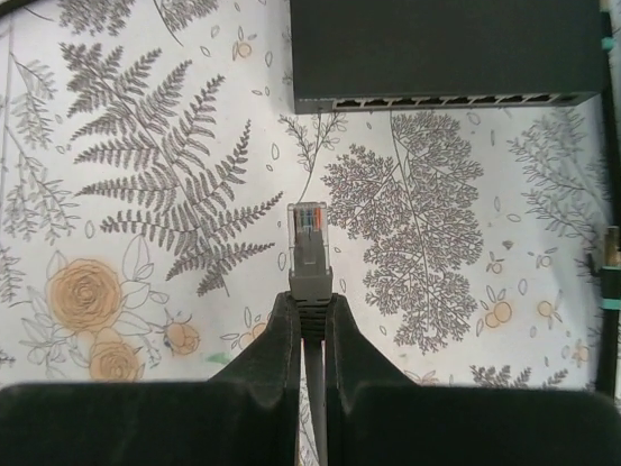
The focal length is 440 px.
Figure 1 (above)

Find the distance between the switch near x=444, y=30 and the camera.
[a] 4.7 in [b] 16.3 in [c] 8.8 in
c
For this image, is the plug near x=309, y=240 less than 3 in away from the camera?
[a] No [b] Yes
a
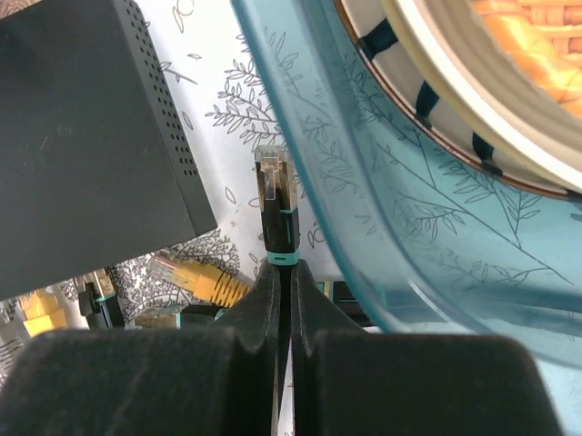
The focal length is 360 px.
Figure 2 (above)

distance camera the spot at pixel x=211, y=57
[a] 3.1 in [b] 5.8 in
b
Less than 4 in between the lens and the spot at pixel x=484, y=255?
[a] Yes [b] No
b
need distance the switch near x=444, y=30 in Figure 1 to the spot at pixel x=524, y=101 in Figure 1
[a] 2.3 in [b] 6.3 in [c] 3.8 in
a
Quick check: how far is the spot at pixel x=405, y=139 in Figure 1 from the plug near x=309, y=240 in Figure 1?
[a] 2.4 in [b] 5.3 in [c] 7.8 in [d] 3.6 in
b
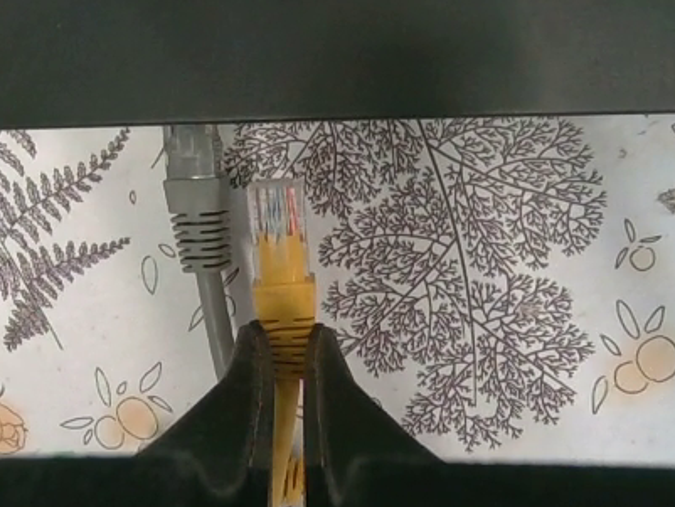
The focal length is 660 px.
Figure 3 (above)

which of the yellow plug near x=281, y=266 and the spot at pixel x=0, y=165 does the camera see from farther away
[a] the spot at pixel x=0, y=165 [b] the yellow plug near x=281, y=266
a
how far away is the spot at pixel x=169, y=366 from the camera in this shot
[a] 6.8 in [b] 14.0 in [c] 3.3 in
a
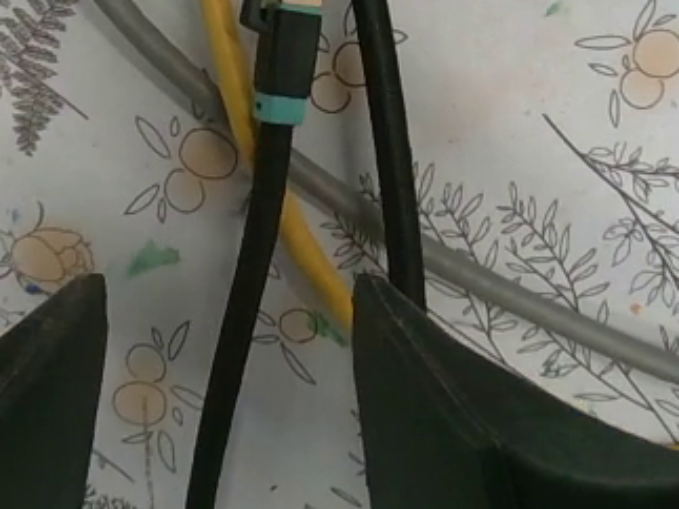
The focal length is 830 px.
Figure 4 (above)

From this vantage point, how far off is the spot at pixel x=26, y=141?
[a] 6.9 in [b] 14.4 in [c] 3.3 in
a
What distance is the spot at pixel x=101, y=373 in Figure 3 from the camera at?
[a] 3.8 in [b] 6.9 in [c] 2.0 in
b
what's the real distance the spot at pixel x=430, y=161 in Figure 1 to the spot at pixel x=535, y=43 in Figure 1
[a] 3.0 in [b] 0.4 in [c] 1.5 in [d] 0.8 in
a
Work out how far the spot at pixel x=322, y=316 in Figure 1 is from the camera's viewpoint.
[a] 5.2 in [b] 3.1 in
a
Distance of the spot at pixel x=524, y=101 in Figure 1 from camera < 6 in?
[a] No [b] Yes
a
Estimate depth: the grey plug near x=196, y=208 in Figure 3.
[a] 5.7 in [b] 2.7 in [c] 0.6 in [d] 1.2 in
a
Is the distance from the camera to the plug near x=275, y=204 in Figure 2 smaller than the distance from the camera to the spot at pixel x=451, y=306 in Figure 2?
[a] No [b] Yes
b
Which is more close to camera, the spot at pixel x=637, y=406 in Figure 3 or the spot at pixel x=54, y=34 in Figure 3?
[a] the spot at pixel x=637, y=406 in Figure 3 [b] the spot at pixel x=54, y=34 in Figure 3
b
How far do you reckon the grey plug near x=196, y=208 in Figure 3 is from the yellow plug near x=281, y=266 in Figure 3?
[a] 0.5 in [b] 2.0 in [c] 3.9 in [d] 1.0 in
d
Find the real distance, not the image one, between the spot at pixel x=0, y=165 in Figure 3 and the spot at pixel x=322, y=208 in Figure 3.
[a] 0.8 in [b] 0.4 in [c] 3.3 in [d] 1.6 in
c
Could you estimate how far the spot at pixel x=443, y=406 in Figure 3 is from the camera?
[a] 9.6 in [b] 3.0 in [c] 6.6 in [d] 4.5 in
c
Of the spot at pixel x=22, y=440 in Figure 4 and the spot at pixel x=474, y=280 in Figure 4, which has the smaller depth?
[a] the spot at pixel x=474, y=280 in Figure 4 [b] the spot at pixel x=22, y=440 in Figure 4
b
